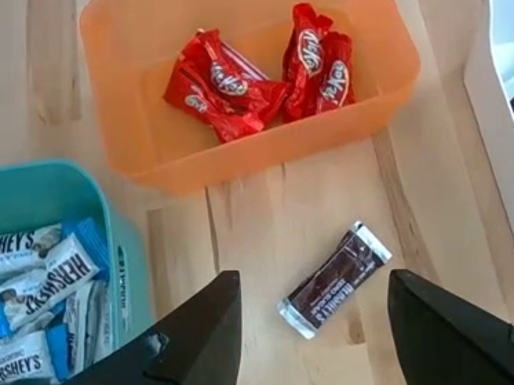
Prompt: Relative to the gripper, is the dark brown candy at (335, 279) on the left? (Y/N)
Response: N

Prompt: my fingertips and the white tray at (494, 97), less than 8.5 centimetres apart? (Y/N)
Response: N

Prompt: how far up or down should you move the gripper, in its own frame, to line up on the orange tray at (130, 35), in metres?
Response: up by 0.065

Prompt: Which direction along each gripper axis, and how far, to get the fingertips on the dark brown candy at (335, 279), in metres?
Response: right by 0.020, then down by 0.076, then forward by 0.148

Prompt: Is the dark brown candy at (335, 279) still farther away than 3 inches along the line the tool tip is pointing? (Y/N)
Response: Y

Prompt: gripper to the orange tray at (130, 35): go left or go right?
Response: left

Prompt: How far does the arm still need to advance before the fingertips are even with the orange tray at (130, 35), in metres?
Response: 0.235

